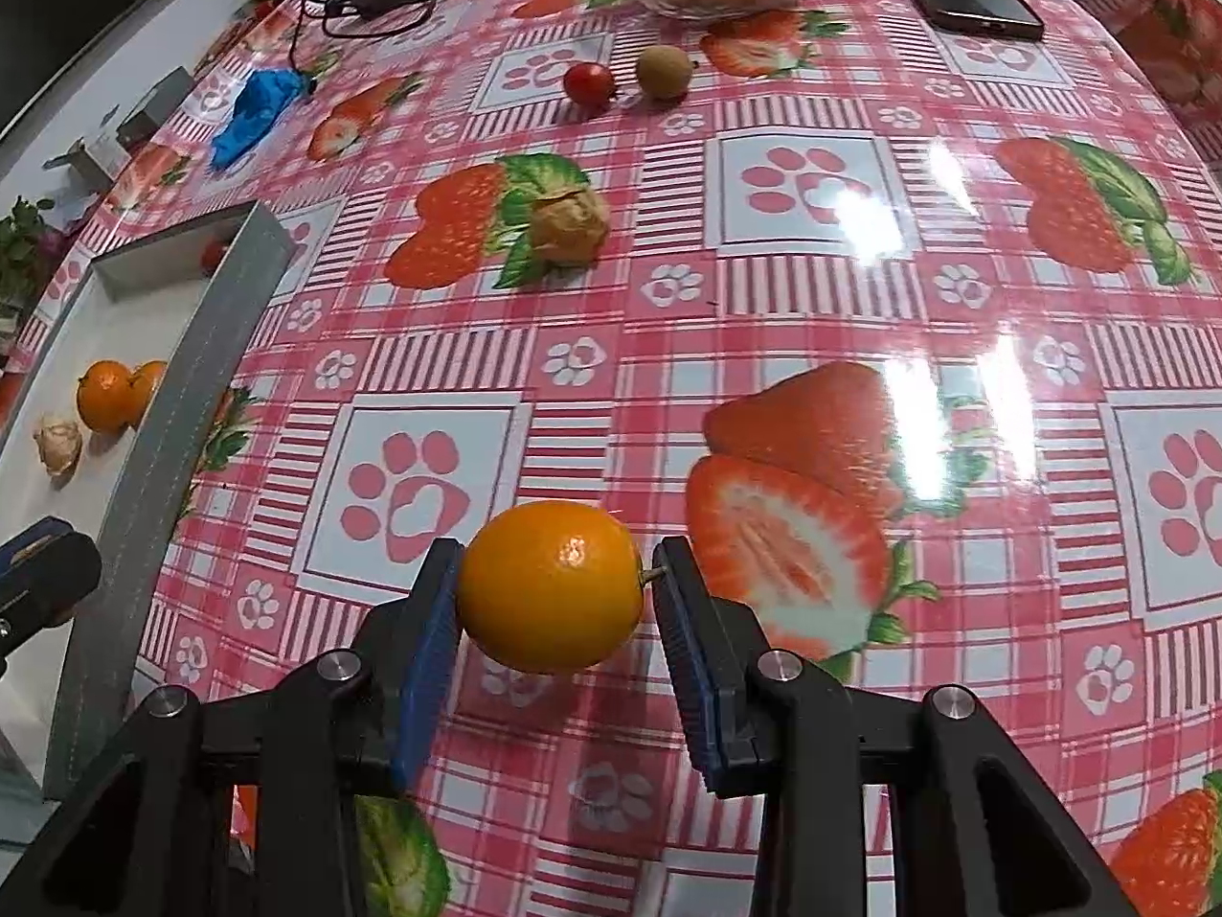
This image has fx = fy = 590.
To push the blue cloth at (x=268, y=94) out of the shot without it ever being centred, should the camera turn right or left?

right

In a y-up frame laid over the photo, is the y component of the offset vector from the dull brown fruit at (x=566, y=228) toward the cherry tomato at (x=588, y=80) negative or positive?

positive

